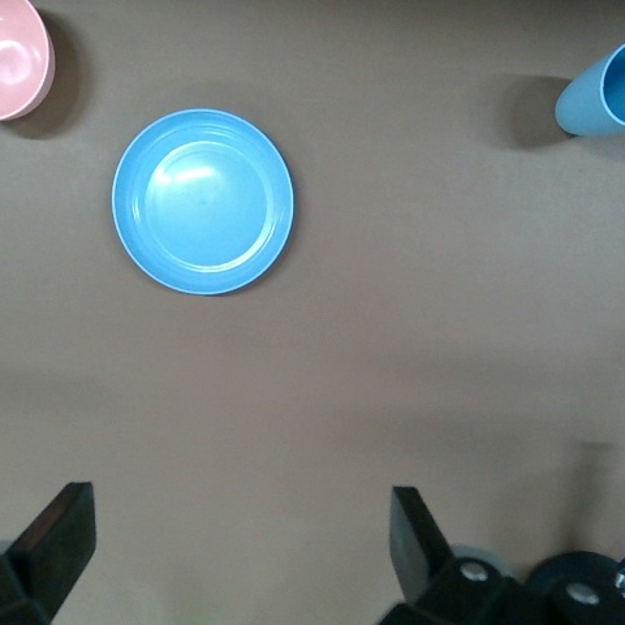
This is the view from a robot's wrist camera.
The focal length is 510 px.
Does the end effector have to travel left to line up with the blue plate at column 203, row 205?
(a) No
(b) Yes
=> b
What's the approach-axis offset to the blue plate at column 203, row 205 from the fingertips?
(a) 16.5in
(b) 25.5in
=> a
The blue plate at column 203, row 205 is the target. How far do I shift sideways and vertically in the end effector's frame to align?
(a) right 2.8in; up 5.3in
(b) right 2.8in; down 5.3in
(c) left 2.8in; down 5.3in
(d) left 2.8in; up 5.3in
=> d
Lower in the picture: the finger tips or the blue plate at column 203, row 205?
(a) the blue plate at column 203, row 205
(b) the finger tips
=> b
